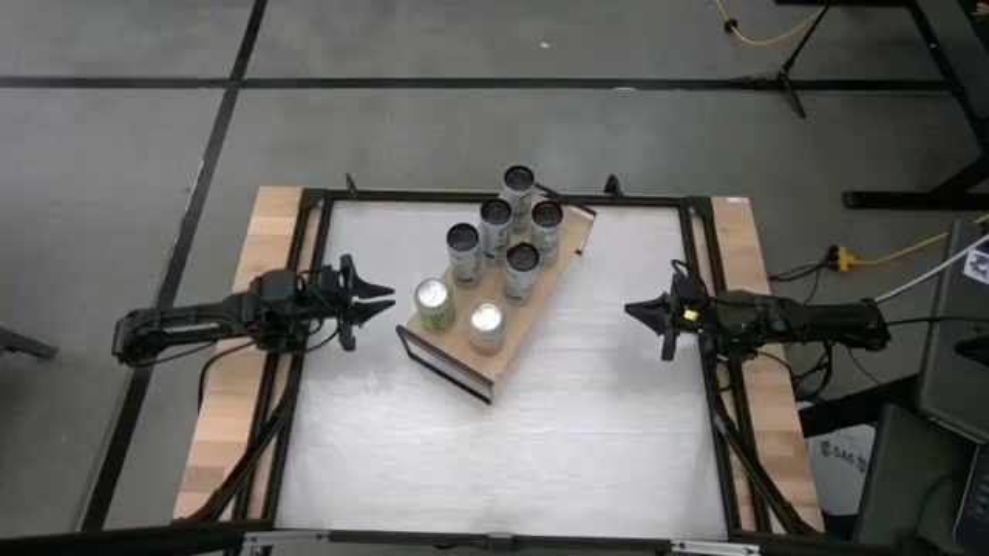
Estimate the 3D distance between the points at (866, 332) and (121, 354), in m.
1.344
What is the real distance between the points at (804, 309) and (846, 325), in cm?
8.0
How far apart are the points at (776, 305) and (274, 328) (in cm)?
90.1
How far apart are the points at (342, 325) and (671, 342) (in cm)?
56.5
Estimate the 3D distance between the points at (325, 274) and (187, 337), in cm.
30.8
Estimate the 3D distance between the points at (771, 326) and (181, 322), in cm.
101.9
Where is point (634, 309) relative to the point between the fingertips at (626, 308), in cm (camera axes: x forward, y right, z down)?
-1.6, 1.0, 0.2
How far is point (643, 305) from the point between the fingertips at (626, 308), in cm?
3.2
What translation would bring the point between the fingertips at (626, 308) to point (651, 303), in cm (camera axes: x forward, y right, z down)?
-1.7, 4.2, -1.0
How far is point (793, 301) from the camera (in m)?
0.857
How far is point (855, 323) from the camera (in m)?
0.858
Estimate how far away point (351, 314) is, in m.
0.876
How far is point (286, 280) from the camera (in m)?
0.814
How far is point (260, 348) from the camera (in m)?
0.952
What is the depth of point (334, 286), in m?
0.839
